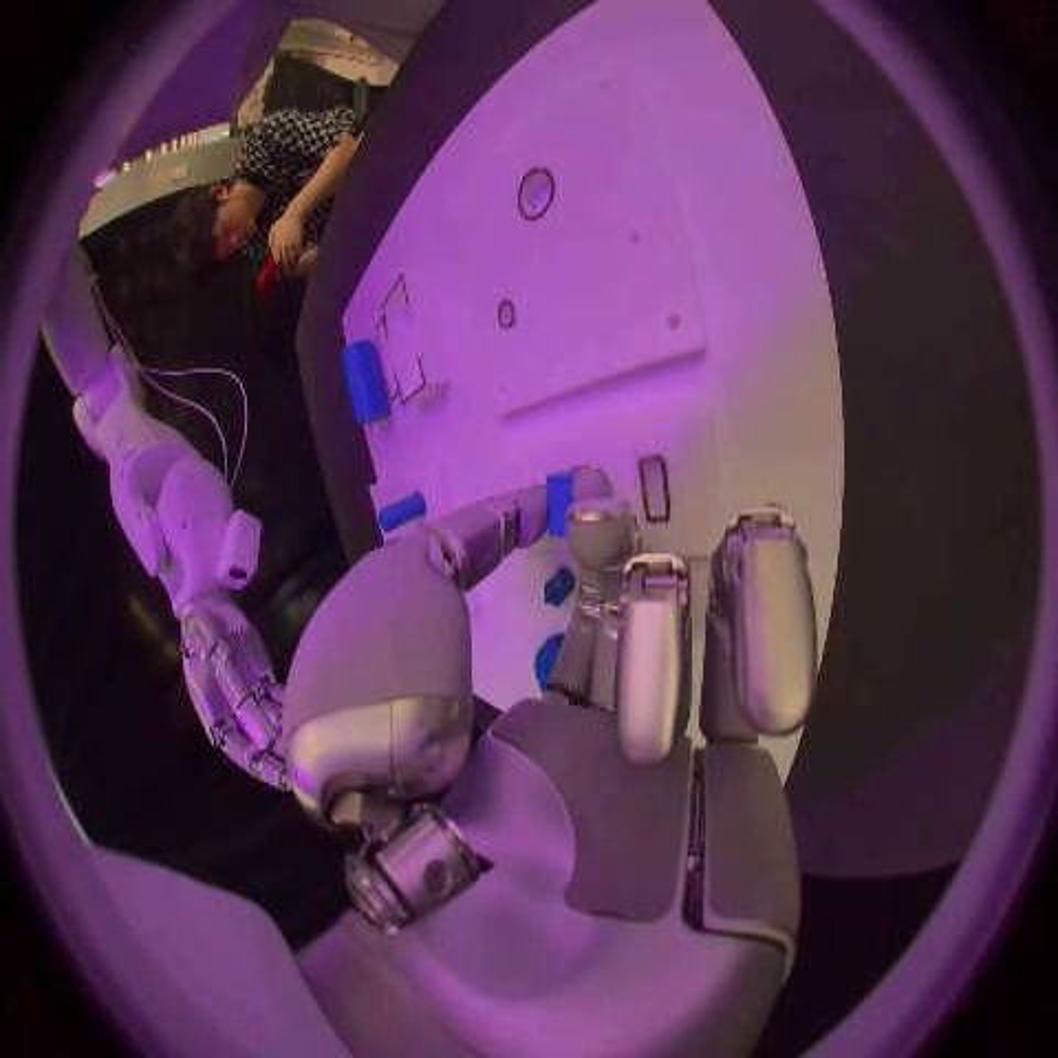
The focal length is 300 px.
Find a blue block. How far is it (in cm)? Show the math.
Location: (362, 362)
Edge pixels: (357, 341), (373, 419)
Span in the image = √((373 − 357)² + (419 − 341)²) = 80 px
Real span ≈ 6.1 cm
Depth = focal length × real span ÷ span in the image = 300 × 6.1 ÷ 80 = 22.9 cm
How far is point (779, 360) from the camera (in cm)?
8.0
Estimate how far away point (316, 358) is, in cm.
38.4
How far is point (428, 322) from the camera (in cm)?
17.6
